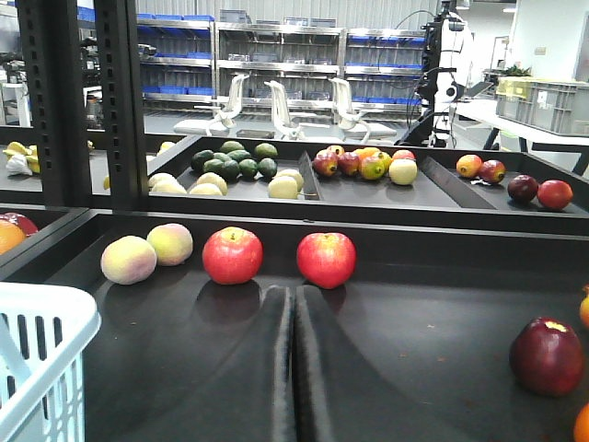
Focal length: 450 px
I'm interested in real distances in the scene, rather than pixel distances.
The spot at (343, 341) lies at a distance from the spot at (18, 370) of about 28 centimetres.
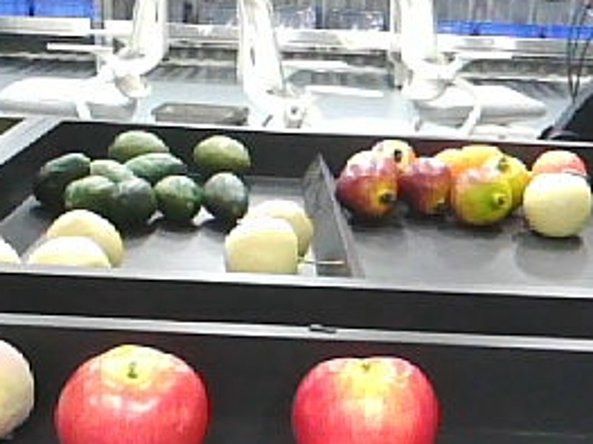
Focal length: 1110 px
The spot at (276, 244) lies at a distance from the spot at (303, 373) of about 26 centimetres.
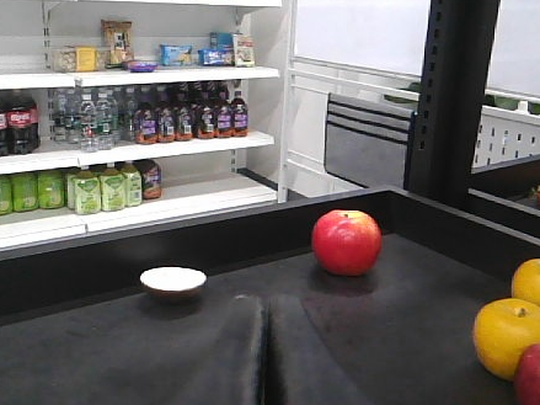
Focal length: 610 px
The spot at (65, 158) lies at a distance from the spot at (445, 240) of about 177 centimetres.
